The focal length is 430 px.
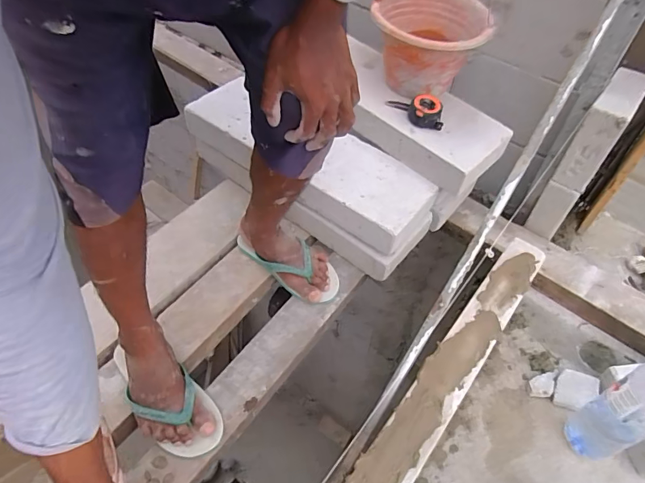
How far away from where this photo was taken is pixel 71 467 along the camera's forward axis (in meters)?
0.38

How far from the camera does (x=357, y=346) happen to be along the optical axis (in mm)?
2561

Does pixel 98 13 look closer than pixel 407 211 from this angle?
Yes

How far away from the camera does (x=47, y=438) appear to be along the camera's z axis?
14.33 inches

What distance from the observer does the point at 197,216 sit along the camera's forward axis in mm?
1066

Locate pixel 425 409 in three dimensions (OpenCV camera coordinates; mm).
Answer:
(158, 258, 647)

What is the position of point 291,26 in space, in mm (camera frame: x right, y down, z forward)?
(-35, -243, 496)

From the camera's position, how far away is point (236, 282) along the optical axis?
93.1 centimetres

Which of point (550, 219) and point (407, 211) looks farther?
point (550, 219)

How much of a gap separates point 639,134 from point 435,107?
1.726 feet

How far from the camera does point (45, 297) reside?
0.34 metres

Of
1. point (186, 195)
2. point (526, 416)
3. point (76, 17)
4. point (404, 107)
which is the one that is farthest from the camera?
point (186, 195)

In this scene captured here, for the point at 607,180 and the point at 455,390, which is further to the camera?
the point at 607,180

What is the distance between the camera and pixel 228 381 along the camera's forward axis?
81.7 centimetres

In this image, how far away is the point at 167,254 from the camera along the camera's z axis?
986 mm

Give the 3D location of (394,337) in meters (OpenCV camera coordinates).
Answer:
(0.364, 0.482, 2.143)

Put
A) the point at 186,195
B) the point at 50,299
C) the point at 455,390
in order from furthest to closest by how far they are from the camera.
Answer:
1. the point at 186,195
2. the point at 455,390
3. the point at 50,299

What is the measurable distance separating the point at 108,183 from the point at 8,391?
287 mm

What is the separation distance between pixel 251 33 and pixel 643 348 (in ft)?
3.29

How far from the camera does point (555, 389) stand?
872 millimetres

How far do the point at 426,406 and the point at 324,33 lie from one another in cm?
53.4

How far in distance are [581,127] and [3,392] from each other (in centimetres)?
102.1

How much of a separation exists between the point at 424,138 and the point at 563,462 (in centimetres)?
69.3
